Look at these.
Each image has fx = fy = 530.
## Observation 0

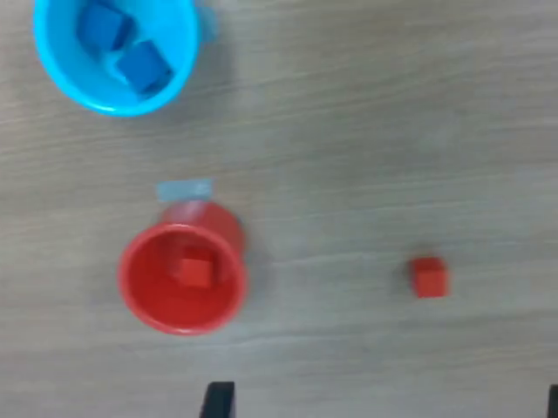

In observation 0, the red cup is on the left.
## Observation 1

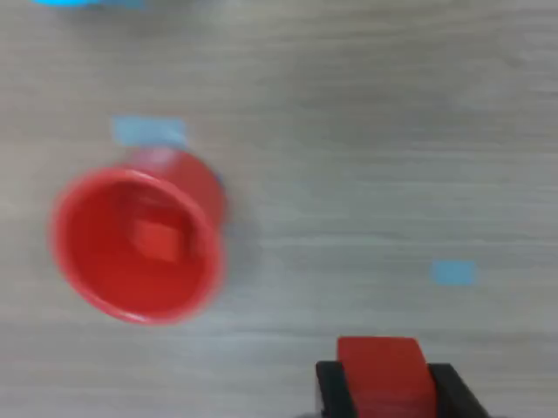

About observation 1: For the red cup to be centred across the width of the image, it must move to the right.
